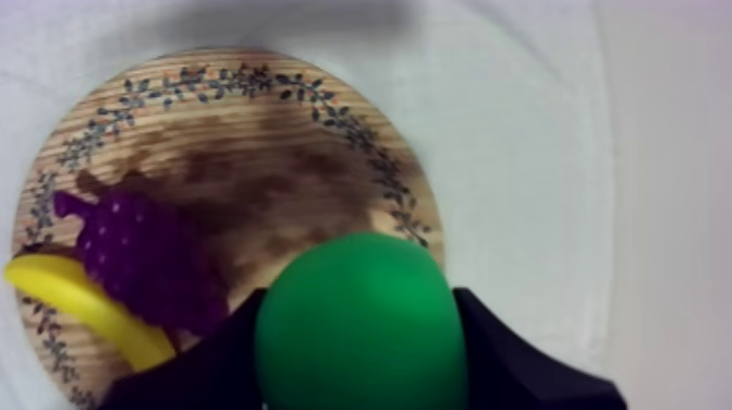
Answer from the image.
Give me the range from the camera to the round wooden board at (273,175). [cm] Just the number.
26.0

